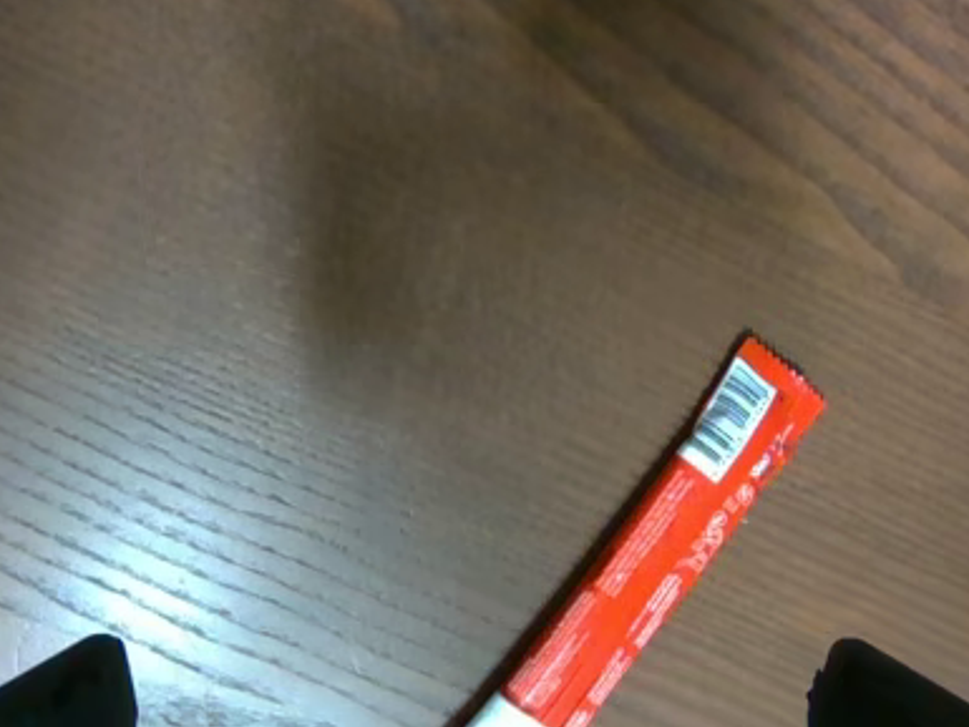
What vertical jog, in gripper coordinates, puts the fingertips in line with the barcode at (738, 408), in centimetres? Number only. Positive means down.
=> 3.2
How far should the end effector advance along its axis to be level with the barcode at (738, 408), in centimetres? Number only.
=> 13.4
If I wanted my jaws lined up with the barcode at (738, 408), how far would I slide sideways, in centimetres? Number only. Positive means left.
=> -7.7
